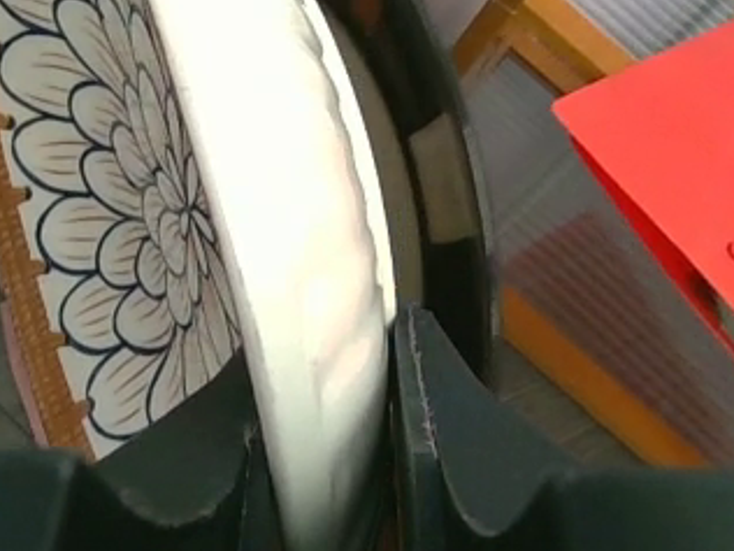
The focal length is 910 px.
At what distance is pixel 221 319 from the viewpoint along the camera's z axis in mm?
210

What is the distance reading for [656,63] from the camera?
0.34 m

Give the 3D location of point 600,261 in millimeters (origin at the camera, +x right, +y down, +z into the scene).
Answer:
(129, -8, 503)

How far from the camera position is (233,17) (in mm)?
89

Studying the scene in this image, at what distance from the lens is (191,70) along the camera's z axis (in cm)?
8.1

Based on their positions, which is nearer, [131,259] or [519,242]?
[131,259]

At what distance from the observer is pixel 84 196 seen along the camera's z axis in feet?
0.84

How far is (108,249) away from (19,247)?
3.4cm

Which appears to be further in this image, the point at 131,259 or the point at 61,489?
the point at 131,259

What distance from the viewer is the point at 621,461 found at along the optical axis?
1.472ft

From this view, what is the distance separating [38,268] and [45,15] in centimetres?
7.9

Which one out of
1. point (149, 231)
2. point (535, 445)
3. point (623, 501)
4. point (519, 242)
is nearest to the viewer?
point (623, 501)

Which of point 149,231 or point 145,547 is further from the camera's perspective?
point 149,231

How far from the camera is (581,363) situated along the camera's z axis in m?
0.43

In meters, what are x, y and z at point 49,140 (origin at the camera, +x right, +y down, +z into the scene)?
(-0.089, -0.038, 0.253)

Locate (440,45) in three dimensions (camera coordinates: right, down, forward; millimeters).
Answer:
(15, -47, 183)

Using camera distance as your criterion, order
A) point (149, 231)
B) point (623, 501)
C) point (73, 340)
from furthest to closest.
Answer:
1. point (73, 340)
2. point (149, 231)
3. point (623, 501)

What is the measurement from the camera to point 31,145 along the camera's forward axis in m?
0.26

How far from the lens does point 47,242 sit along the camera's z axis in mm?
267

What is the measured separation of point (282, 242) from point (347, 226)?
0.059 ft

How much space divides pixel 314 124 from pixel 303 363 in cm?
2.8

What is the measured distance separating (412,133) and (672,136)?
15.1cm

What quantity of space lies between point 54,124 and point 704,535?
9.58 inches
